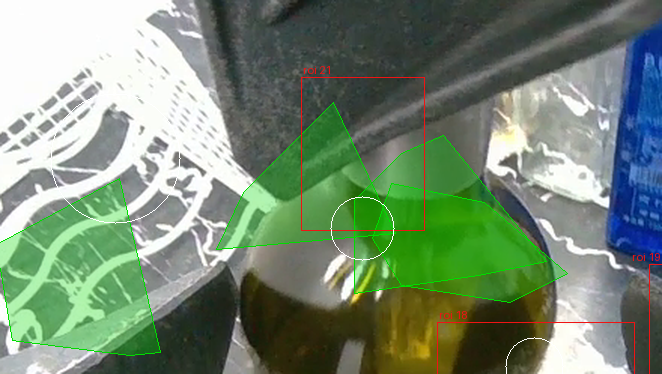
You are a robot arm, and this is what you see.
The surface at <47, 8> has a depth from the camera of 0.562 meters.
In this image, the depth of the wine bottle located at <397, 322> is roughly 0.122 meters.
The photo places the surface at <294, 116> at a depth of 0.098 meters.
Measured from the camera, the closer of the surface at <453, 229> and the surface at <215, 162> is the surface at <453, 229>.
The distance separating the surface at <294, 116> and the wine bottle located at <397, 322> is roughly 0.047 meters.
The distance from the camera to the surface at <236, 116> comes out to 0.104 meters.
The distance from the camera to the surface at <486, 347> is 0.123 meters.
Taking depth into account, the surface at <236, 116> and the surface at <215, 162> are 0.352 meters apart.
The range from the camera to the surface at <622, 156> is 0.276 meters.
